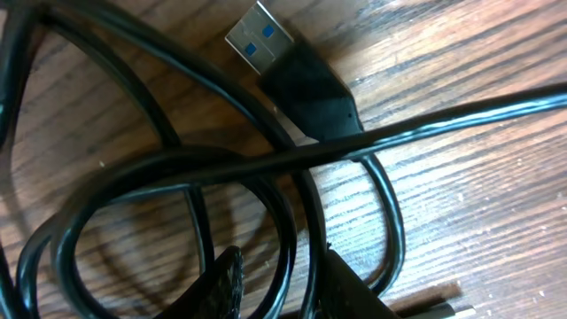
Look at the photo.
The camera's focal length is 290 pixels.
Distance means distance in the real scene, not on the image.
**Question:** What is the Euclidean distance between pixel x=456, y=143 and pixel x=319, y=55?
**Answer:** around 2.0 inches

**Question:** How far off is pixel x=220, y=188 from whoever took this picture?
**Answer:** around 3.6 inches

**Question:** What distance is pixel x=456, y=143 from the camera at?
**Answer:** around 3.5 inches

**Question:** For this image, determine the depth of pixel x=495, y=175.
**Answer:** around 3.7 inches

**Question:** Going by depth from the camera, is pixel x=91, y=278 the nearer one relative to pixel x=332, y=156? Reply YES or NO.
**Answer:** NO

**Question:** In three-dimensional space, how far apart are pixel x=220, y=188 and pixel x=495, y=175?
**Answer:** around 3.6 inches

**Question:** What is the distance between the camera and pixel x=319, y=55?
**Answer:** around 3.0 inches

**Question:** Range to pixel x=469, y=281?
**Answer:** around 4.6 inches

